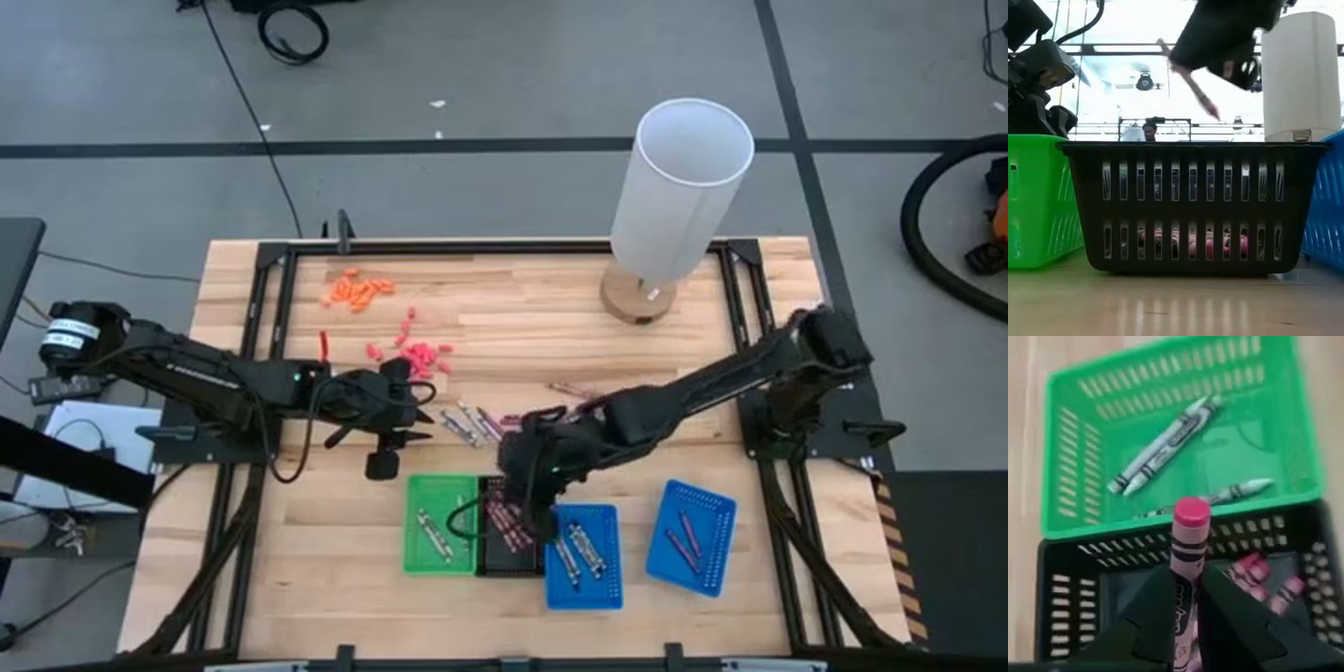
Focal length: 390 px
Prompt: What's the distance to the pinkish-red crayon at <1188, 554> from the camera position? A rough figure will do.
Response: 10 cm

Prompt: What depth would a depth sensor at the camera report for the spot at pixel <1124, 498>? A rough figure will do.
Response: 27 cm

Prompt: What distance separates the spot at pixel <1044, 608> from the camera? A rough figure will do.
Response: 21 cm

